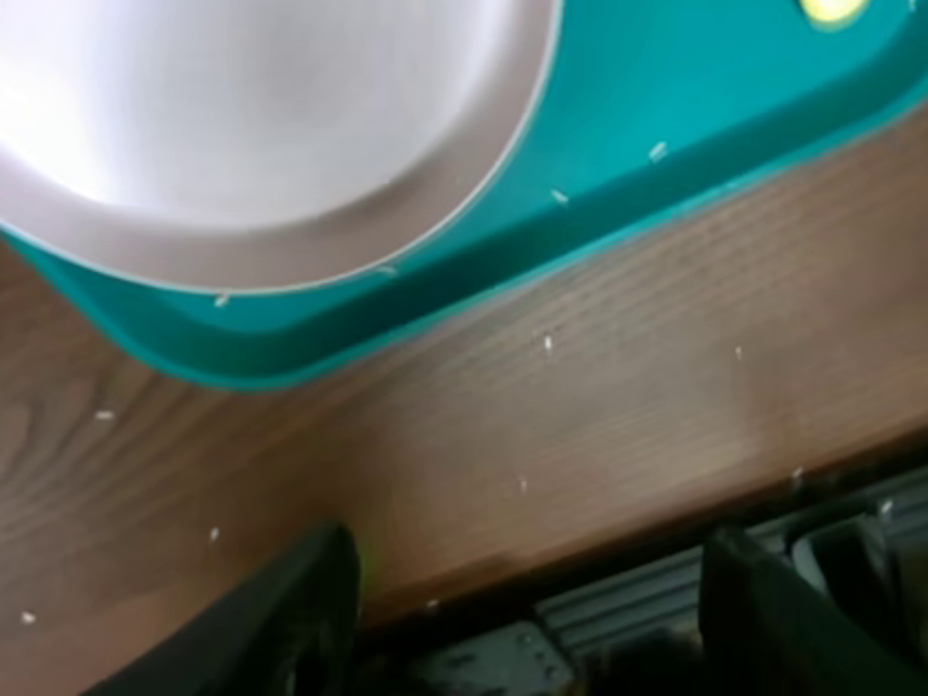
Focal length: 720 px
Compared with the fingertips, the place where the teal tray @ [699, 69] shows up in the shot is higher.
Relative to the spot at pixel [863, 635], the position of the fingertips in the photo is higher.
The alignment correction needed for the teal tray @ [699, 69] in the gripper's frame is 2.1 in to the right and 1.5 in up.
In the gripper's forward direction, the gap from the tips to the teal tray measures 6.5 in.
